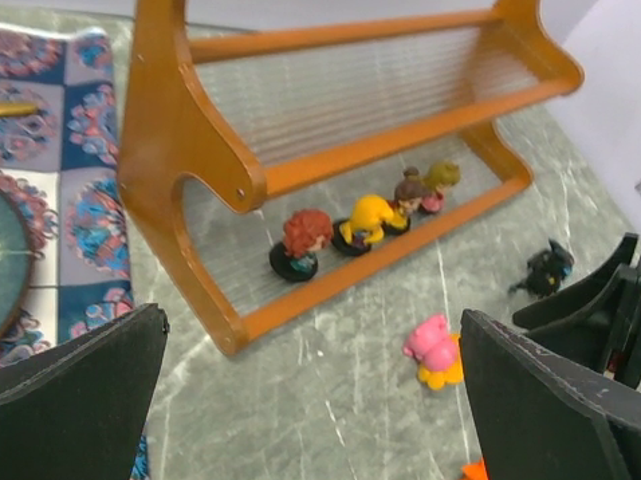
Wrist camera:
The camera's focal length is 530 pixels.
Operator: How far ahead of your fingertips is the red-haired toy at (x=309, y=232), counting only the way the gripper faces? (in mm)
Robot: Estimated 213 millimeters.
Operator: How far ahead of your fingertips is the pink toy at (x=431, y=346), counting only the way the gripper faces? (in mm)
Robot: Estimated 158 millimeters.
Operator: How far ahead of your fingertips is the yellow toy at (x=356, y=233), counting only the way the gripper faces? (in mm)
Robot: Estimated 253 millimeters.
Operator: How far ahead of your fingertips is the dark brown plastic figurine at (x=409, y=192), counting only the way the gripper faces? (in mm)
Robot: Estimated 305 millimeters.
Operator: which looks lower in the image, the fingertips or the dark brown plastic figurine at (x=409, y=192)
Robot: In the image, the fingertips appear lower than the dark brown plastic figurine at (x=409, y=192).
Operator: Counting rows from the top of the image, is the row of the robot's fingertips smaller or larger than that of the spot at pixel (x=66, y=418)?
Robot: The row number is smaller for the robot's fingertips.
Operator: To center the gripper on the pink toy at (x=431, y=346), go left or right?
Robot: Should be right.
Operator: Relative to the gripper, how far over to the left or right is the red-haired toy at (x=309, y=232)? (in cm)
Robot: Maybe 1.6 centimeters left.
